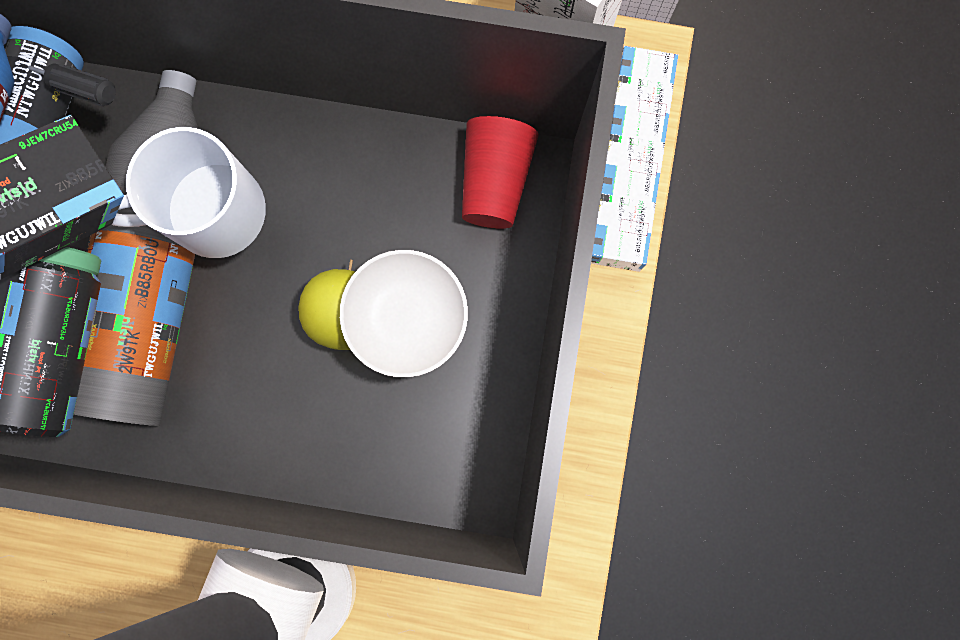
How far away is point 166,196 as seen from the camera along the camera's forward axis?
763 mm

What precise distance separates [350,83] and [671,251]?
1.096 meters

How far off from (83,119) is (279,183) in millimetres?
198

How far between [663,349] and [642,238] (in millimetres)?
979

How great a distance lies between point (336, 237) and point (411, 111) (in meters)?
0.139

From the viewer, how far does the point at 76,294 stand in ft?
2.320

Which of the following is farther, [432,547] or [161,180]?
[161,180]

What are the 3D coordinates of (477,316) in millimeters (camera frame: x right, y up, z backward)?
(-2, 3, -847)

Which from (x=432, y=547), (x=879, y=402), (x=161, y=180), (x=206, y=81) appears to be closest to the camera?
(x=432, y=547)

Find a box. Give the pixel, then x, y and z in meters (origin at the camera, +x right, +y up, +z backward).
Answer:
(634, 158), at (0.140, 0.147, -0.832)

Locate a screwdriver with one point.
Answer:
(78, 84)

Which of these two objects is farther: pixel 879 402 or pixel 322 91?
pixel 879 402

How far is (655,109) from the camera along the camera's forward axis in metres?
0.838

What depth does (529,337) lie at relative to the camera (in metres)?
0.844

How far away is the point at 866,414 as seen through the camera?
1755 mm

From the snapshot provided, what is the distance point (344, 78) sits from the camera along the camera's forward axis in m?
0.808

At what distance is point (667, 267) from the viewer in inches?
70.47

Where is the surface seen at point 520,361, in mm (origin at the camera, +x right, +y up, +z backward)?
(37, -38, -842)

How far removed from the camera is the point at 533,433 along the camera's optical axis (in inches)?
30.26
